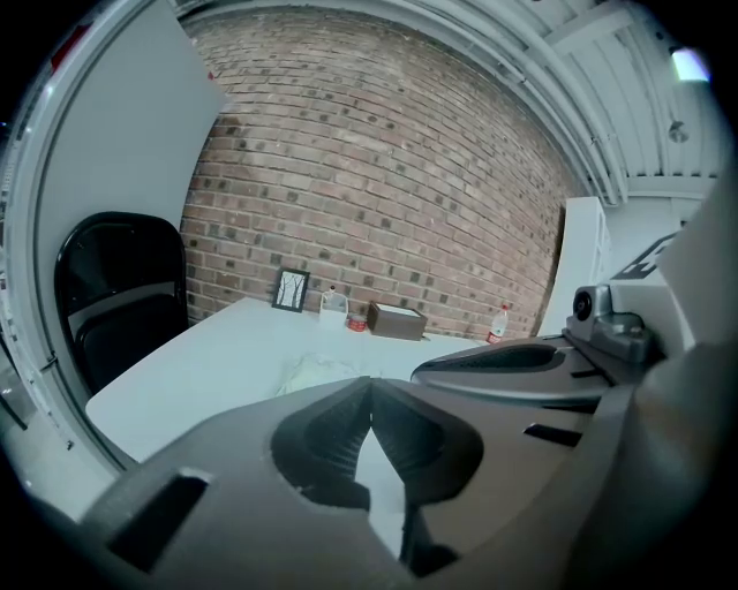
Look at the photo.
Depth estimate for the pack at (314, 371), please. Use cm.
Approximately 23.9 centimeters.
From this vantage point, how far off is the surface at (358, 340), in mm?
The depth is 531 millimeters.
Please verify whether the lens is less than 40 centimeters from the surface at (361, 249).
no
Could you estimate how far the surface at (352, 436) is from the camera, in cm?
I'd say 7.6 centimeters.
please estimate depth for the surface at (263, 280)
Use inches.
23.5 inches, roughly.
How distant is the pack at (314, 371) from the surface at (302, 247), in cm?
Close to 48.7 centimeters.
